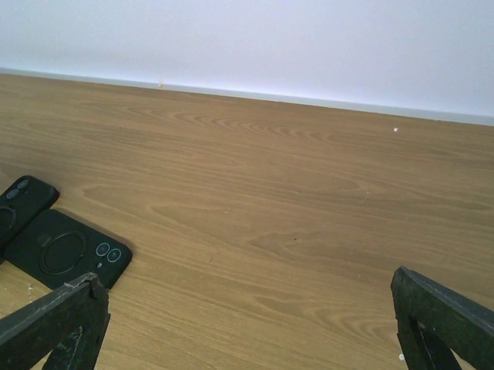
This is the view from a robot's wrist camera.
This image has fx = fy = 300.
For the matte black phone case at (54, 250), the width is 8 cm.
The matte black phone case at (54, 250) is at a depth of 35 cm.
